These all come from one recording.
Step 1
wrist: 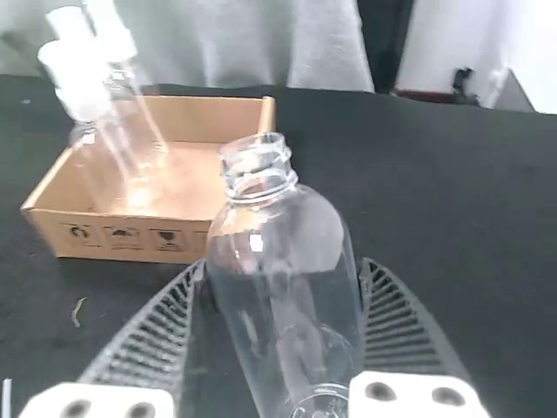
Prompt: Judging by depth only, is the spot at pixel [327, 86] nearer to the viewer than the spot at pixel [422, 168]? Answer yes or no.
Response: no

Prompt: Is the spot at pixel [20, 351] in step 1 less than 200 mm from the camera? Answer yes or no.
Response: no

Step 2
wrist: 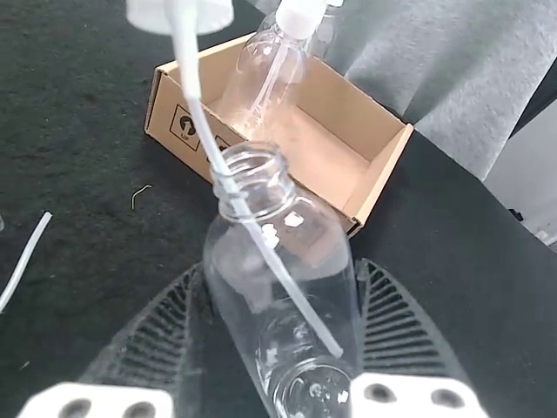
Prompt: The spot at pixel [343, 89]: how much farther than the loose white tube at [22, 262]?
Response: around 148 mm

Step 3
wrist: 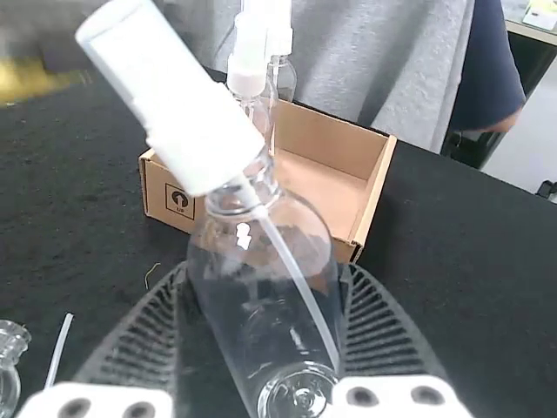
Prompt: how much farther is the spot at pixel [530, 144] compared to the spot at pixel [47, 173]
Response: around 868 mm

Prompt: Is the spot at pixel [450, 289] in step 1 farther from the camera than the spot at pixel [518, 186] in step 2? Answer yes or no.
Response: no

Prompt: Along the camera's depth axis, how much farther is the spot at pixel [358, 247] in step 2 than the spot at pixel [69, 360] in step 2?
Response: around 116 mm

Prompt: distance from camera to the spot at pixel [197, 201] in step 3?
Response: around 263 mm

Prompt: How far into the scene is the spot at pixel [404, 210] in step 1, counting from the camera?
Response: around 309 mm

